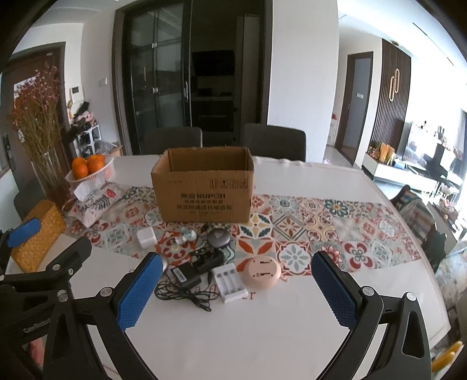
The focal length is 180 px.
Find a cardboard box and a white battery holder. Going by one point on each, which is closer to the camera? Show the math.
Cardboard box: at (198, 184), depth ≈ 39.1 cm
White battery holder: at (231, 286), depth ≈ 31.9 cm
Comparison: 31.9 < 39.1
Closer: white battery holder
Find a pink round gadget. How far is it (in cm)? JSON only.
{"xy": [261, 272], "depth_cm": 31.6}
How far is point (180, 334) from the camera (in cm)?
23.9
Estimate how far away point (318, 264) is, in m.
0.097
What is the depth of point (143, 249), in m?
0.383
